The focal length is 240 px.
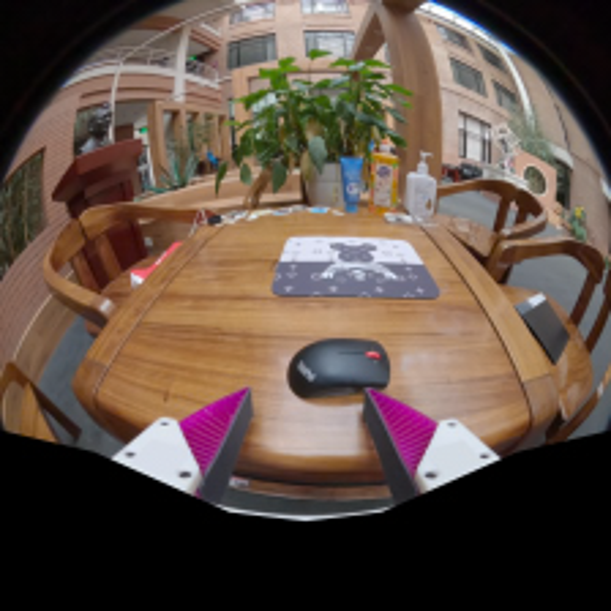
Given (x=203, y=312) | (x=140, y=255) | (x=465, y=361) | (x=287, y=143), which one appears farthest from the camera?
(x=140, y=255)

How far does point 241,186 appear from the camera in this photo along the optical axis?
197.7 centimetres

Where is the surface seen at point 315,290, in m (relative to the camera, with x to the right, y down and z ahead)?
(0.013, -0.020, 0.337)

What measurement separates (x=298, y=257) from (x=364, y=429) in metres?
0.309

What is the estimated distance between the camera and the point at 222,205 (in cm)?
164.8

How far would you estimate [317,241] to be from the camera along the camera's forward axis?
46.8cm

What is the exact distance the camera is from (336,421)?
0.188 metres

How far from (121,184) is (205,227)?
1.341m

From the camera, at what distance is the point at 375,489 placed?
39.9 centimetres

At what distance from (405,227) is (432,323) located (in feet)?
1.145

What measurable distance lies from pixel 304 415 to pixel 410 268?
30.3 cm

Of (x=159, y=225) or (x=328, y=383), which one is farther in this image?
(x=159, y=225)

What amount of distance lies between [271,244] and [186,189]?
2.201m

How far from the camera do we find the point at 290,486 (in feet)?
1.403

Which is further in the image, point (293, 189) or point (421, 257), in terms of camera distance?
point (293, 189)

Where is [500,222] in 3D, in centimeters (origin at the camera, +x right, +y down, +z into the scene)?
(124.3, -52.7, 105.5)

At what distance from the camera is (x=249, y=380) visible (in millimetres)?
225

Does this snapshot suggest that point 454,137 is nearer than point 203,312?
No

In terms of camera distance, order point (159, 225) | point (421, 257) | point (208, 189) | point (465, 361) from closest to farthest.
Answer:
point (465, 361) → point (421, 257) → point (159, 225) → point (208, 189)

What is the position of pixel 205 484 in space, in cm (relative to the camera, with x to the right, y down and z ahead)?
(-3.8, 6.9, 6.5)

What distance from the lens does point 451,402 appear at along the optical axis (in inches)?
7.33

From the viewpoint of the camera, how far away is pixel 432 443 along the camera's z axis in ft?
0.270

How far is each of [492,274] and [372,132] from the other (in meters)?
0.779
